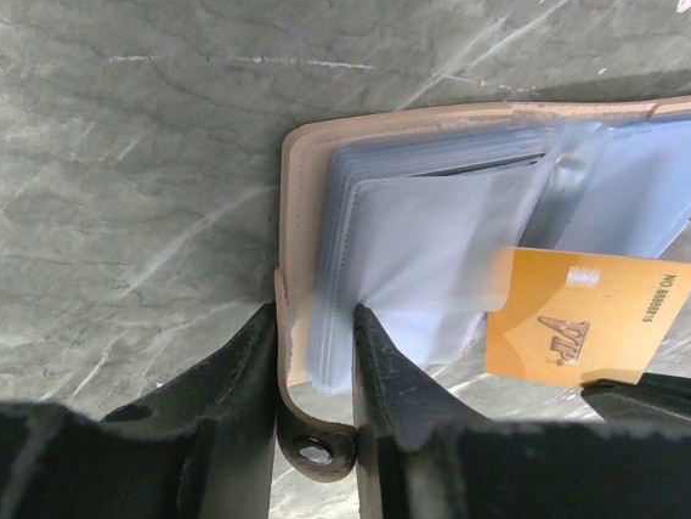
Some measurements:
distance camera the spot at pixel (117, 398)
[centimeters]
15.9 centimeters
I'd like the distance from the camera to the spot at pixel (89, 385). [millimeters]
150 millimeters
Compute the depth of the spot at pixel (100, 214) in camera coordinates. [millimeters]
111 millimeters
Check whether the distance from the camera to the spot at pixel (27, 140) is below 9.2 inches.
Yes
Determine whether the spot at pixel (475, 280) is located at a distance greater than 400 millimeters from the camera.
No
